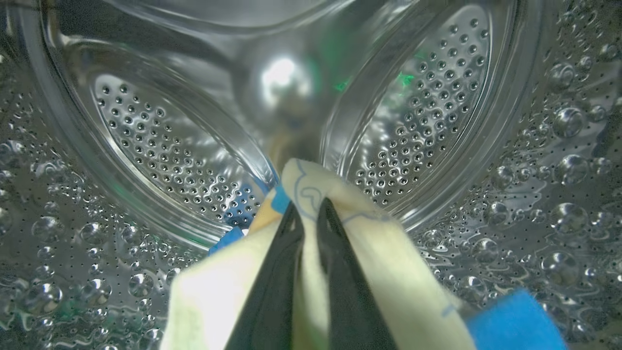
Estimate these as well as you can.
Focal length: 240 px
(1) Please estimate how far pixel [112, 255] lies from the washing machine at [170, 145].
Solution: 0.130 m
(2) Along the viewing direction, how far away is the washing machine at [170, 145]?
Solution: 0.279 m
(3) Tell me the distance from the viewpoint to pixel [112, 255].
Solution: 0.237 m
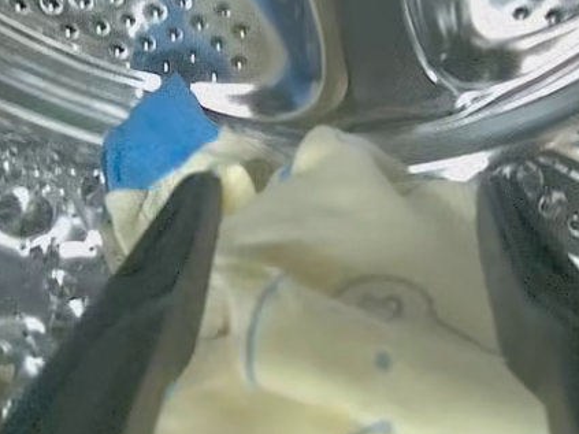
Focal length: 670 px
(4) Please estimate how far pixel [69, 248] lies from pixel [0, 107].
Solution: 0.080 m
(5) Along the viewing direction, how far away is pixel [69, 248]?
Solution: 0.308 m
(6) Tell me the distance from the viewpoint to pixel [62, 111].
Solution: 0.341 m
